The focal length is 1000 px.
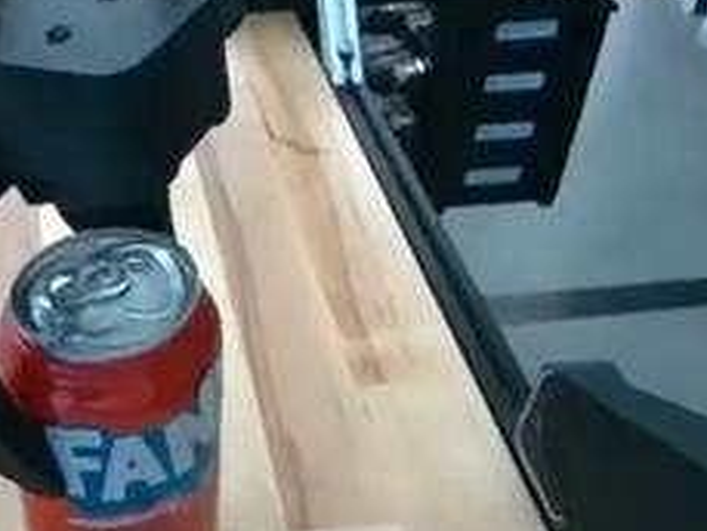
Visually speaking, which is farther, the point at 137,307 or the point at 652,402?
the point at 137,307

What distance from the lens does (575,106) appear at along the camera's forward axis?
2.684 feet

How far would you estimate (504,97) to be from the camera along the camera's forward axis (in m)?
0.80

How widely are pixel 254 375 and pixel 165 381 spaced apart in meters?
0.18

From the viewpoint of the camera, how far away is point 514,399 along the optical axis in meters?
0.45

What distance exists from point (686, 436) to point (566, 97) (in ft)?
2.44

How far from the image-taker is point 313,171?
1.854 ft

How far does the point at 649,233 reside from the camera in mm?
2000

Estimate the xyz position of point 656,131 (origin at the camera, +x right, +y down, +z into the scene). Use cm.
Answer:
(62.9, -28.9, 230.3)

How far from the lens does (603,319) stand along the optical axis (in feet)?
5.88

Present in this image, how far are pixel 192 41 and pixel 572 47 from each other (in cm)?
61.1

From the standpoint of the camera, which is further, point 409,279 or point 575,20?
point 575,20

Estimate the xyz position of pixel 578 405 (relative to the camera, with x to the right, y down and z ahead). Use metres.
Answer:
(0.022, 0.014, 0.107)

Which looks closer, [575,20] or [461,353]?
[461,353]

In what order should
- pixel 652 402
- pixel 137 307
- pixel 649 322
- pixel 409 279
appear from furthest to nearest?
pixel 649 322 → pixel 409 279 → pixel 137 307 → pixel 652 402

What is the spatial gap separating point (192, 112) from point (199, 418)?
9.2 centimetres

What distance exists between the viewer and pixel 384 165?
22.65 inches

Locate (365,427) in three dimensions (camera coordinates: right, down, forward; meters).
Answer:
(0.003, 0.067, 0.423)

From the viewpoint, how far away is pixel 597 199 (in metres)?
2.07

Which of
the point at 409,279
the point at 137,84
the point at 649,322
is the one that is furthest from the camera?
the point at 649,322

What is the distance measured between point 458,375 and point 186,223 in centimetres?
16.0

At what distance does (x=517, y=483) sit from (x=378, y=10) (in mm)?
426

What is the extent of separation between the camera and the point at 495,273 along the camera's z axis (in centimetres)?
185.3
